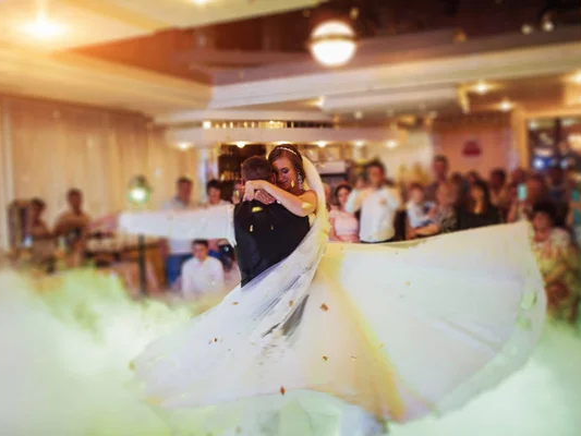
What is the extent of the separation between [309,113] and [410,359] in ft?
2.34

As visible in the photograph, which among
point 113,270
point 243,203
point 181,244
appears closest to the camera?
point 243,203

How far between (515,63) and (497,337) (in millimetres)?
3320

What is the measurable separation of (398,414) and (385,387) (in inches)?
3.1

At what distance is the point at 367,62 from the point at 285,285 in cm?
321

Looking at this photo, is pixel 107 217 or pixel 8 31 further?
pixel 8 31

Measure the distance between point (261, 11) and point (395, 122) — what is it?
4.25 feet

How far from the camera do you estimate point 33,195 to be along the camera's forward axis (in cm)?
544

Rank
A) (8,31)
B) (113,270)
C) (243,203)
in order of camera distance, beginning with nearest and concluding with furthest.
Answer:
(243,203) < (8,31) < (113,270)

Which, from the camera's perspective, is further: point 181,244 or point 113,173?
point 113,173

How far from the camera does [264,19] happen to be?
7174 millimetres

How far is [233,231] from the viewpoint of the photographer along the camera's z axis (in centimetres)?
136

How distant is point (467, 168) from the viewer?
7717 millimetres

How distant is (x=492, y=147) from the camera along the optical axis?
759 centimetres

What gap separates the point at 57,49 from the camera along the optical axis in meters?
3.63

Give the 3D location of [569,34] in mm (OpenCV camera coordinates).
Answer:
(2201, -1449, 4528)

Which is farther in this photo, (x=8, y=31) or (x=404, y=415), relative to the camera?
(x=8, y=31)

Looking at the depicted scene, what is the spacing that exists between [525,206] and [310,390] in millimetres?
1534

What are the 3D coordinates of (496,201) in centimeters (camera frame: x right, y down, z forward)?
(86, -7, 239)

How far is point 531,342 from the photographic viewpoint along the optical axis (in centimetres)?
174

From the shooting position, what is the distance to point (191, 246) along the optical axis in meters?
1.78

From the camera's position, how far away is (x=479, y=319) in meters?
1.67

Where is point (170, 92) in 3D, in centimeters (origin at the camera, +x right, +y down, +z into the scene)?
(-48, -50, 230)
